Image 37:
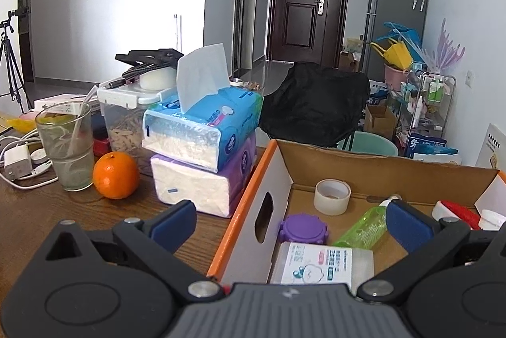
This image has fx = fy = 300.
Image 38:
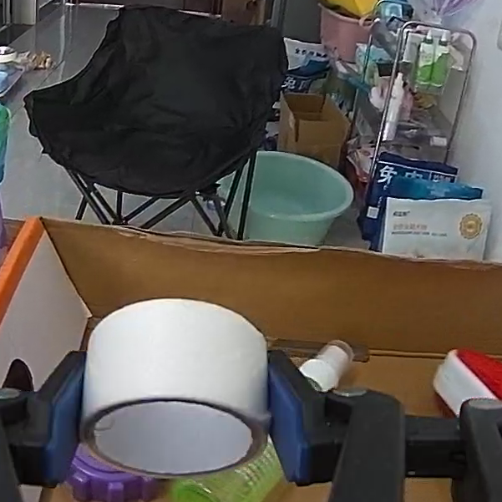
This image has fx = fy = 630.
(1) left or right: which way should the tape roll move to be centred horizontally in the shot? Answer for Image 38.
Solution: Right
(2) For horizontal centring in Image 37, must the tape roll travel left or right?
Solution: Left
